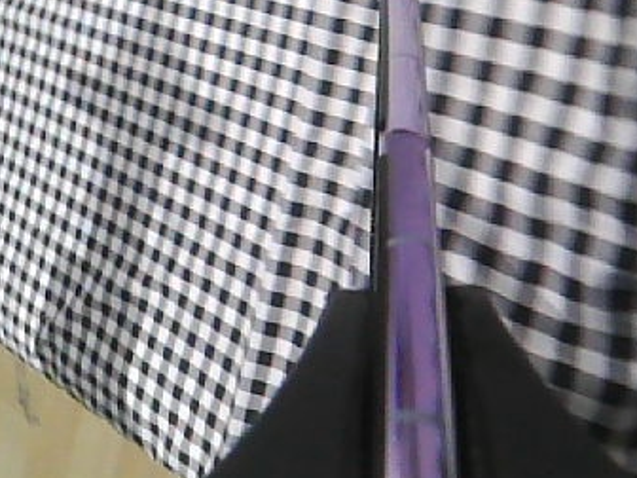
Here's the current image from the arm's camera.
<question>hey which is further back, the surface at (x=455, y=368) or the surface at (x=258, y=300)
Reply in plain English.</question>
<answer>The surface at (x=258, y=300) is deeper.</answer>
<question>depth of the surface at (x=552, y=429)
[inches] Reply in plain English.</question>
<answer>I'd say 3.4 inches.</answer>
<question>Would you say the surface at (x=336, y=128) lies more than 40 inches from where the camera is?</question>
<answer>No</answer>
<question>How far away from the viewer does the surface at (x=490, y=21) sit in inches? Reply in plain English.</question>
<answer>About 16.2 inches.</answer>
<question>Depth check: is the surface at (x=145, y=234) in front of the surface at (x=296, y=429) from the camera's point of view?</question>
<answer>No</answer>
<question>How far does the surface at (x=455, y=368) sit from the surface at (x=552, y=429) in inches? Reply in plain English.</question>
<answer>Straight line: 1.0 inches.</answer>
